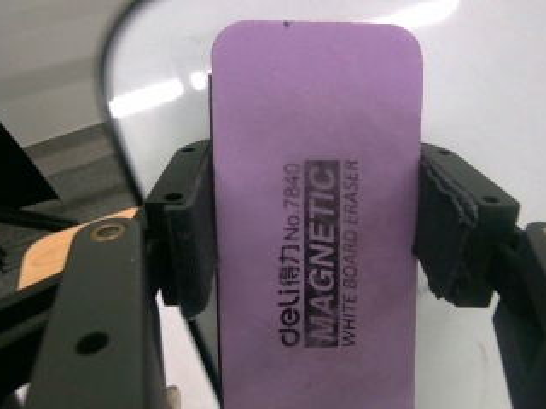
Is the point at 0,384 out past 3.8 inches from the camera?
no
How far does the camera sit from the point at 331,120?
93 millimetres
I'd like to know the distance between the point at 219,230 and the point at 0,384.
51 millimetres
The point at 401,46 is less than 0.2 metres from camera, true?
yes
